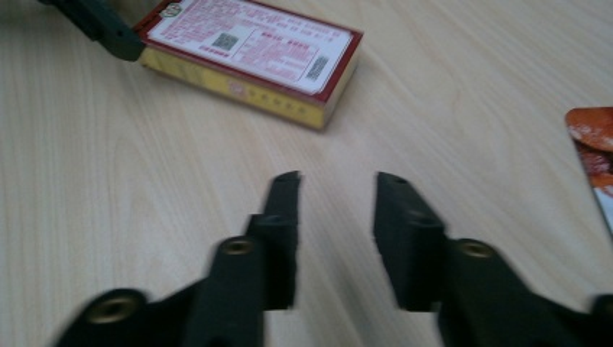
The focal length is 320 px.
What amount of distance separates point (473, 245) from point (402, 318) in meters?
0.070

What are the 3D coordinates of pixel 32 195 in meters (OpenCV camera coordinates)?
(-0.147, 0.012, 0.168)

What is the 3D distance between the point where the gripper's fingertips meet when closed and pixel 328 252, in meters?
0.040

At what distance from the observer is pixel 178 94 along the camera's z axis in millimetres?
195

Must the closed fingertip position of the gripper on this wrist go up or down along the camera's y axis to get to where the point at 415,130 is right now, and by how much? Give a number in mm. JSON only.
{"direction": "up", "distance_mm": 29}

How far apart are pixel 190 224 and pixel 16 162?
0.118 metres

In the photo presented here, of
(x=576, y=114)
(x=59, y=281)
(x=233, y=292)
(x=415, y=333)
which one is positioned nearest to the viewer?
(x=233, y=292)

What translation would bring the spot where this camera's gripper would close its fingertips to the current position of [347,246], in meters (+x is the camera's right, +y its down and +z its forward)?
(0.010, 0.026, 0.028)

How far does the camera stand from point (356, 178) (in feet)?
0.515

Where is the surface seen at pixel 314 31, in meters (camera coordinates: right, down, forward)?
(0.005, -0.079, 0.175)

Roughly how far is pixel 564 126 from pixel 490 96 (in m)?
0.039

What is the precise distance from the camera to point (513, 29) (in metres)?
0.199

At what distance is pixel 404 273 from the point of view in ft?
0.244

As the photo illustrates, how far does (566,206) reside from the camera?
0.143 meters

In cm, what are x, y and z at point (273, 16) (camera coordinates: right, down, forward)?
(-1.9, -9.2, 18.3)

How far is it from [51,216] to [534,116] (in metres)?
0.259

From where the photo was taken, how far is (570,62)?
0.598 ft

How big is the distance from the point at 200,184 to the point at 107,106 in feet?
0.296

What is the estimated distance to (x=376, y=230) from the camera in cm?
9.4

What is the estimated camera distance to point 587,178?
14.8 cm

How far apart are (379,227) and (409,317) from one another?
57mm

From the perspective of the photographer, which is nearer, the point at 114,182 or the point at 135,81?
the point at 114,182

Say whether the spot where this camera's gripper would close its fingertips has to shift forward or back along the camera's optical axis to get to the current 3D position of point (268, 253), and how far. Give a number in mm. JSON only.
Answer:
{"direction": "back", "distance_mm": 40}

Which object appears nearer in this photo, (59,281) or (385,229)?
(385,229)

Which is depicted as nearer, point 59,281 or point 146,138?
point 59,281

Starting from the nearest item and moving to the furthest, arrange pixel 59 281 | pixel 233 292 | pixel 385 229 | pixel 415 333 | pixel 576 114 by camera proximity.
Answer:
1. pixel 233 292
2. pixel 385 229
3. pixel 415 333
4. pixel 59 281
5. pixel 576 114

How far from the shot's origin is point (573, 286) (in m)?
0.127
